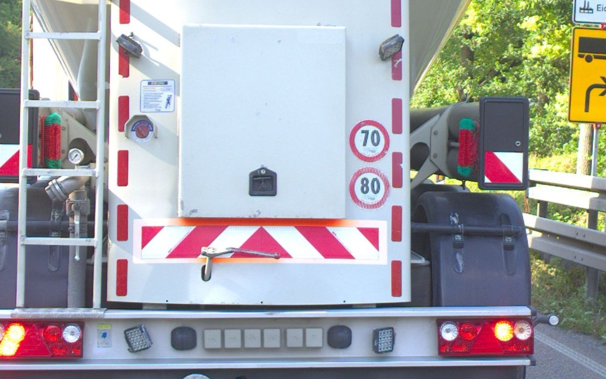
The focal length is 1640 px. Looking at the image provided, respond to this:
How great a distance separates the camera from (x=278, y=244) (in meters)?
7.13

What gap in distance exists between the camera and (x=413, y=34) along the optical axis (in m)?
7.33

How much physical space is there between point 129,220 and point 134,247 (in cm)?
12

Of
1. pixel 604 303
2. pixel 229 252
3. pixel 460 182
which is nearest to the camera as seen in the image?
pixel 229 252

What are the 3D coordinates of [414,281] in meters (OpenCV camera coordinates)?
(0.49, 0.40, 7.24)

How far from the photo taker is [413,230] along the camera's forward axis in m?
7.24

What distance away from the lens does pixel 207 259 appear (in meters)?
7.11

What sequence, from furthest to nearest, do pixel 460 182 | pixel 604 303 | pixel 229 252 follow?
1. pixel 604 303
2. pixel 460 182
3. pixel 229 252

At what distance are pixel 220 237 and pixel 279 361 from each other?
1.97 ft

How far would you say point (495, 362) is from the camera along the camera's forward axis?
23.5ft

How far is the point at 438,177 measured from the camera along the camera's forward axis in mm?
8527

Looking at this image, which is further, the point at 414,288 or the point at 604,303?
the point at 604,303

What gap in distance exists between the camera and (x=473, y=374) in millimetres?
7157

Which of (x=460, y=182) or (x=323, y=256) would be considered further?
(x=460, y=182)

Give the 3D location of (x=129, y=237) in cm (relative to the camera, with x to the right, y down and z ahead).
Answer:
(-76, 21, 722)

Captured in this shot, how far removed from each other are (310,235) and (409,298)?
1.70 feet

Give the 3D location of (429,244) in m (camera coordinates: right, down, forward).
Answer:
(0.64, 0.28, 8.32)

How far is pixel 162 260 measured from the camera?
23.5ft

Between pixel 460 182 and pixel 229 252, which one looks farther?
pixel 460 182

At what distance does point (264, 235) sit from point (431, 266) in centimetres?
120

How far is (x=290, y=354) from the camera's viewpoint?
7238mm

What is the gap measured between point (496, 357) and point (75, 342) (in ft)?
5.99

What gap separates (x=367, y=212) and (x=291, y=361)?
73 centimetres
